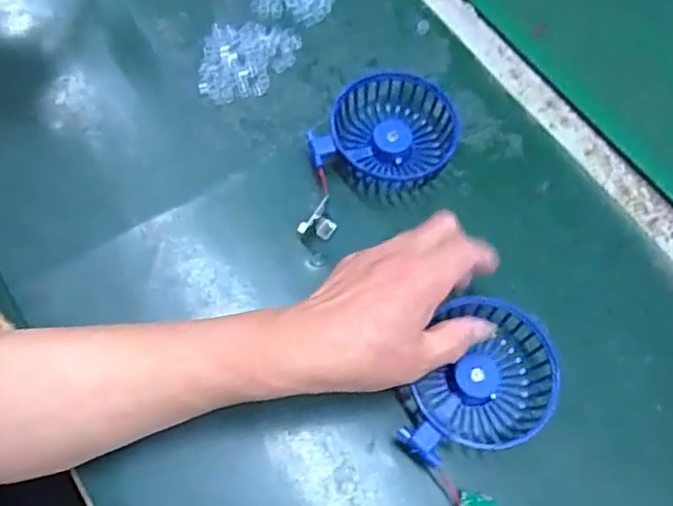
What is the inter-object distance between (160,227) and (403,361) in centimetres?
20.7

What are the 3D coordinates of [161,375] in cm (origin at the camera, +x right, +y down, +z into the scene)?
(-9.1, 6.3, 33.5)

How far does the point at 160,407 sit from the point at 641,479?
0.957ft

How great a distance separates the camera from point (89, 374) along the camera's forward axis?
33.6cm

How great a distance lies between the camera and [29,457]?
1.142ft

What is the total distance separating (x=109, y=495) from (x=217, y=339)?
0.366ft

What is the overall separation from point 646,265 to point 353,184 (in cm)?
21.1

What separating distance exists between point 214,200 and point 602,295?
277 millimetres

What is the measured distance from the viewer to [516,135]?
49.0 cm

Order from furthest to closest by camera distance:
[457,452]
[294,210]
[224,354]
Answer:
[294,210] > [457,452] > [224,354]

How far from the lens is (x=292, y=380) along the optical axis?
0.34 metres

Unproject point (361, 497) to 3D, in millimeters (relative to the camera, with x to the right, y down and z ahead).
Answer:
(15, 144, 381)

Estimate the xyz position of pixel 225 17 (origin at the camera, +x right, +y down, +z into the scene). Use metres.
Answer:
(-0.089, -0.188, 0.515)

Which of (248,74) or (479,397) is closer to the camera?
(479,397)

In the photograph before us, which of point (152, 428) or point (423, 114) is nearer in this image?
point (152, 428)

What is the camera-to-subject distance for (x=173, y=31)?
518mm

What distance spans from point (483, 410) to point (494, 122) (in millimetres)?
219

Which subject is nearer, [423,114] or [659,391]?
[659,391]

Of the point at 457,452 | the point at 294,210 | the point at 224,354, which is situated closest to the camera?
the point at 224,354

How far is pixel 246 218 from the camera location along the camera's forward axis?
1.505ft

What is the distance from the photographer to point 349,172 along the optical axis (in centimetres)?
46.9

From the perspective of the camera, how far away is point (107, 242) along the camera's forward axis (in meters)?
0.44

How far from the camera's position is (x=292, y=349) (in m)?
0.34
